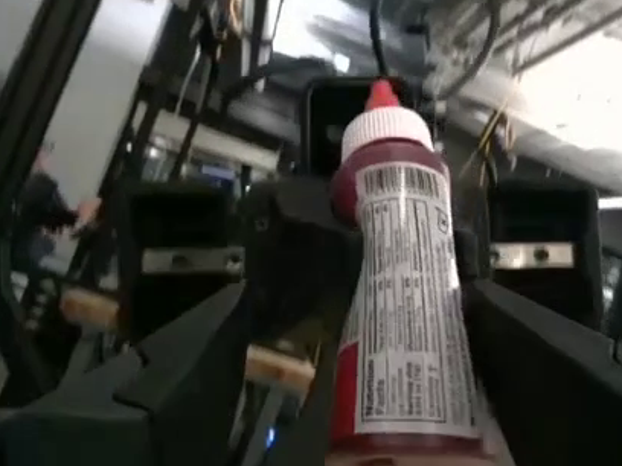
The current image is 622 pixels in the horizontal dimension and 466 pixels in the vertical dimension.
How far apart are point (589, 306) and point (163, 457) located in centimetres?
19.2

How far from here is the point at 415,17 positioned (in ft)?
7.530

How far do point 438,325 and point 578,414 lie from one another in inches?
1.16

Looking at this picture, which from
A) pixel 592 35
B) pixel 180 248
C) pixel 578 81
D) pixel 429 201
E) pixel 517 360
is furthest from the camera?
pixel 578 81

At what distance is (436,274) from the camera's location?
0.101 metres

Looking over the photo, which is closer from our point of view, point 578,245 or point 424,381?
point 424,381

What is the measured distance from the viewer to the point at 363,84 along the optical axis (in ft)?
0.731

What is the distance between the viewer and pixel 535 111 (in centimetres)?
287.3

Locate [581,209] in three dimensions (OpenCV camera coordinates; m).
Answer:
(0.113, -0.010, 0.202)

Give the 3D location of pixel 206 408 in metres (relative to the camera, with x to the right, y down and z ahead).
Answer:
(-0.017, 0.028, 0.080)

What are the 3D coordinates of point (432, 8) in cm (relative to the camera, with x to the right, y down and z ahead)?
(56.0, -103.6, 224.7)

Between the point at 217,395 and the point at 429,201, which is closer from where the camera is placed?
the point at 217,395

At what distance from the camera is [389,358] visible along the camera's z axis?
0.293ft

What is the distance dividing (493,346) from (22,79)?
1.448 ft

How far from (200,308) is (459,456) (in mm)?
51

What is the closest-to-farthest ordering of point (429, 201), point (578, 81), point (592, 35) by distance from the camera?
point (429, 201) < point (592, 35) < point (578, 81)

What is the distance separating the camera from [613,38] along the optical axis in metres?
2.141

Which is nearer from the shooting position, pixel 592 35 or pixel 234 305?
pixel 234 305

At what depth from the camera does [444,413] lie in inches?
3.21

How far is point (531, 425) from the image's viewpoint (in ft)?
0.263

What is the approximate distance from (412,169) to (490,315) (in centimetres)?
4.1

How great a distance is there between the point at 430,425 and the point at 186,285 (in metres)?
0.129

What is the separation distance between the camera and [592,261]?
20.2cm
